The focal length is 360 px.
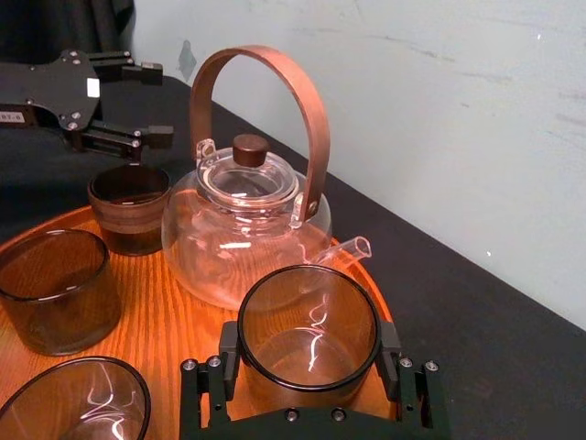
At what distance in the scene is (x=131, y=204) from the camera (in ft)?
0.954

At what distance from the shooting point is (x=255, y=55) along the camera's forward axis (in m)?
0.221

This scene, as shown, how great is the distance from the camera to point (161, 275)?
12.32 inches

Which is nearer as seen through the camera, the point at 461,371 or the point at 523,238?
the point at 461,371

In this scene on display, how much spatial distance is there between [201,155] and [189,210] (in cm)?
5.4

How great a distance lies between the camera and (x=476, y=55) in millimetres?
326

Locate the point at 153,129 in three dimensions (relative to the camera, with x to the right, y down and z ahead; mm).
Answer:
(-110, -74, 278)

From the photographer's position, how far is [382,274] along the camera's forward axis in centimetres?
35.3

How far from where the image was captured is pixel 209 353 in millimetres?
258

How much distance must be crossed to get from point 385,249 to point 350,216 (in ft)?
0.210

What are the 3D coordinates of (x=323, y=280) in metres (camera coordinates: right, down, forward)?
(0.015, 0.030, 0.194)

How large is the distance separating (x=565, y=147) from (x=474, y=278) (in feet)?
0.468

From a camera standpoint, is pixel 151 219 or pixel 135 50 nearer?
pixel 151 219

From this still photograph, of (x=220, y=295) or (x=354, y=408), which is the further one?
(x=220, y=295)

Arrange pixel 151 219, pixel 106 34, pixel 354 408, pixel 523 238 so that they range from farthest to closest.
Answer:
pixel 106 34 > pixel 523 238 > pixel 151 219 > pixel 354 408

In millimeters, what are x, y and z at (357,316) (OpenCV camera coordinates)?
(32, 47, 187)

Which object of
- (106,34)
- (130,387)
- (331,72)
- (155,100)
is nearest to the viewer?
(130,387)

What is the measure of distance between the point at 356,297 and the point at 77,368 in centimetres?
14.8

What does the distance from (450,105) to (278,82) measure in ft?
0.876

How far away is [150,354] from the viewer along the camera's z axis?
9.94 inches

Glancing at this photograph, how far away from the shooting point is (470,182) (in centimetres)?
37.0

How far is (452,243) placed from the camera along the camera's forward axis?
40.7 centimetres

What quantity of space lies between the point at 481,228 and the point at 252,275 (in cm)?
25.5
